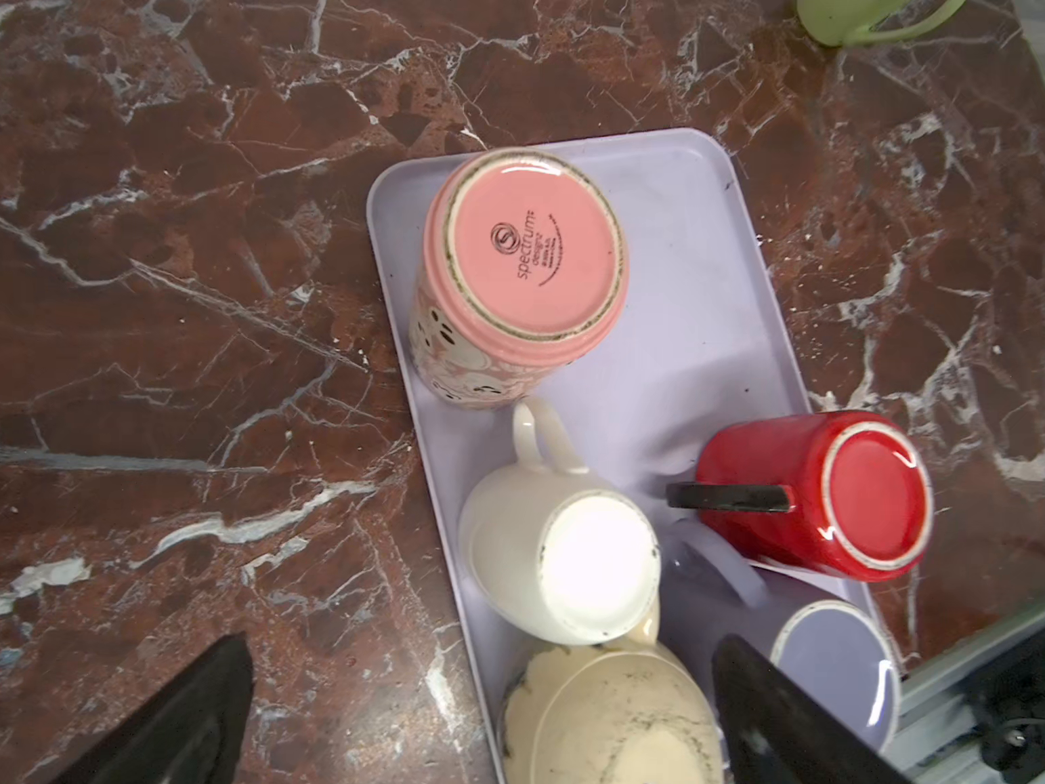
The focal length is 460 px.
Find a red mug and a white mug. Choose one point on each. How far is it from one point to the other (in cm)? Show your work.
Red mug: at (812, 489), depth ≈ 22.8 cm
White mug: at (555, 537), depth ≈ 17.6 cm
Offset in the image plane ≈ 13.7 cm
Depth offset = 22.8 - 17.6 = 5.2 cm
Distance = √(offset in the image plane² + depth offset²) = √(13.7² + 5.2²) = 14.7 cm
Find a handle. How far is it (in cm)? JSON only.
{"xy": [568, 464], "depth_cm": 20.0}
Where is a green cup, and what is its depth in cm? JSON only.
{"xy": [835, 32], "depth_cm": 38.3}
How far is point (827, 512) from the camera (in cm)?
22.5
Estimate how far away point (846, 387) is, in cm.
34.9
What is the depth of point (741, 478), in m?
0.270
